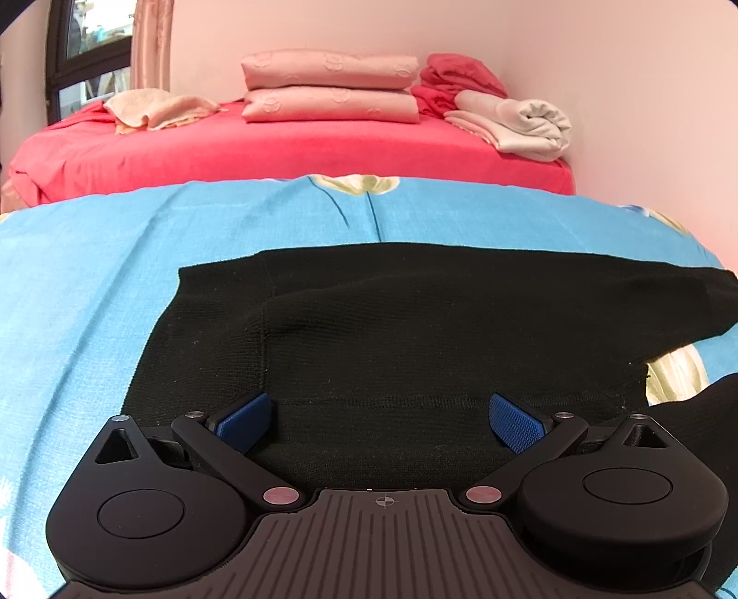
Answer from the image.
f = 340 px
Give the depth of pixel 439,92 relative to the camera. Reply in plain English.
I'd say 107.4 centimeters.
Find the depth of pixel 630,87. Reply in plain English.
Pixel 630,87 sits about 61.8 centimeters away.
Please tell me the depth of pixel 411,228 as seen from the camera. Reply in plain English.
About 30.8 centimeters from the camera.
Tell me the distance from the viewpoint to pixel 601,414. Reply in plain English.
Roughly 15.1 centimeters.
